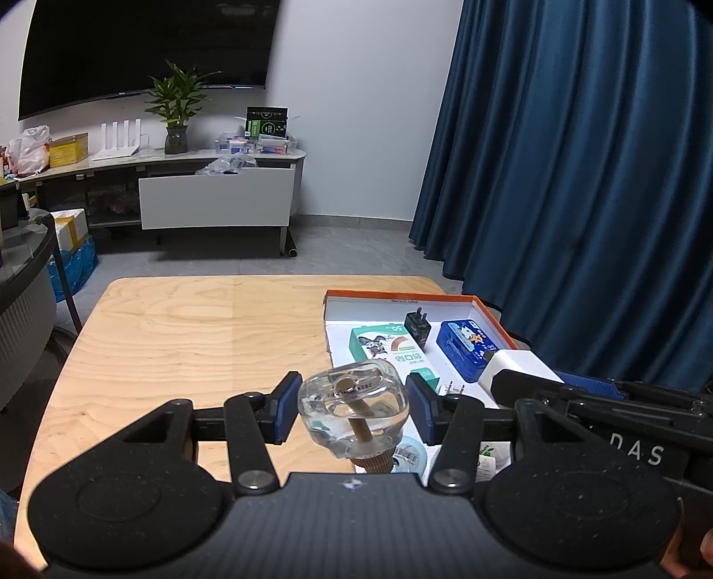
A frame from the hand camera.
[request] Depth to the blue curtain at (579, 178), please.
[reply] From the viewpoint of this photo, the blue curtain at (579, 178) is 33.1 in away.
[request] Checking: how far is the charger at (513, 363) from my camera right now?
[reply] The range from the camera to the charger at (513, 363) is 6.0 in.
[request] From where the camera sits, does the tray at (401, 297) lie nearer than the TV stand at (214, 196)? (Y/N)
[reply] Y.
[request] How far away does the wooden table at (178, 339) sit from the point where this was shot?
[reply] The camera is separated from the wooden table at (178, 339) by 14.5 in.
